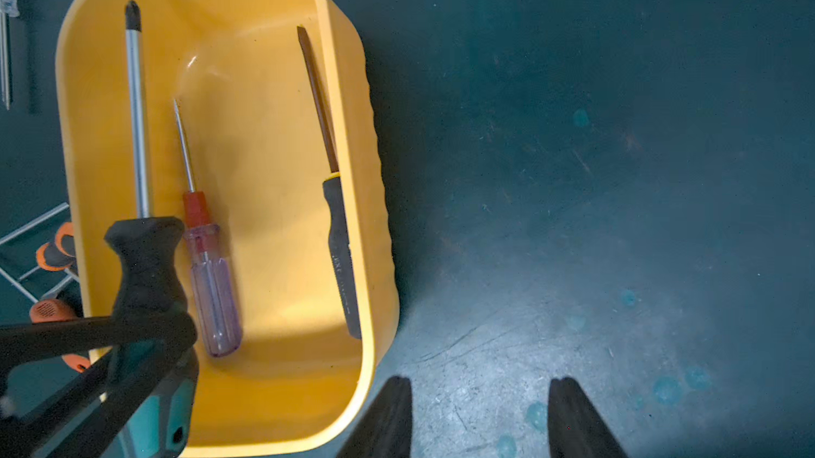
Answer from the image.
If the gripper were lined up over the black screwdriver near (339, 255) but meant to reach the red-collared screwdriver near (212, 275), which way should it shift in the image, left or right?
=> left
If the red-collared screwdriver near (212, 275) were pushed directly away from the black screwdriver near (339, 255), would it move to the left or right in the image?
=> left
